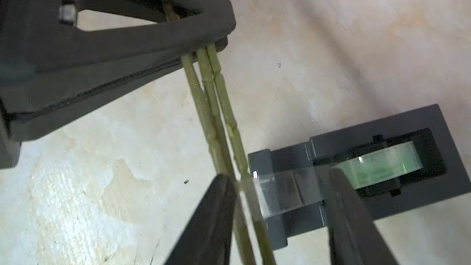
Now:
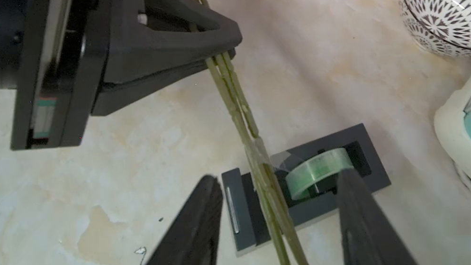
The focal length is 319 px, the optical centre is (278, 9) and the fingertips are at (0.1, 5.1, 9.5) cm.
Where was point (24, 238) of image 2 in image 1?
[51, 184]
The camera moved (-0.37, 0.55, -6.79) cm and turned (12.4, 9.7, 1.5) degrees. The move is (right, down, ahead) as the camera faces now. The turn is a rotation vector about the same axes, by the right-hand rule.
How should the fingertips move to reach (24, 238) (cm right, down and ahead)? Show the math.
Match in image 1: (51, 184)
Lens distortion: small
With the camera's turn undone = (51, 184) rotated by (-12.4, -9.7, -1.5) degrees = (-92, 342)
Shift in x = -92 - 24 = -116 px
Pixels from centre = -92 - 278 = -370 px
Depth = (focal length * move right - pixels from centre * move ahead) / shift = (319 * (-0.37) - (-370) * (-6.79)) / (-116) = (-118.03 - 2512.3) / (-116) = -2630.33 / (-116) = 22.7 cm
Right of the camera ≈ -18.1 cm
Down from the camera ≈ 15.3 cm
From the fingertips = (right, down, depth) - fingertips = (-18.1, 15.3, 22.7) - (0.1, 5.1, 9.5) = (-18.2, 10.2, 13.2) cm
Would the fingertips close on that exact spot? no
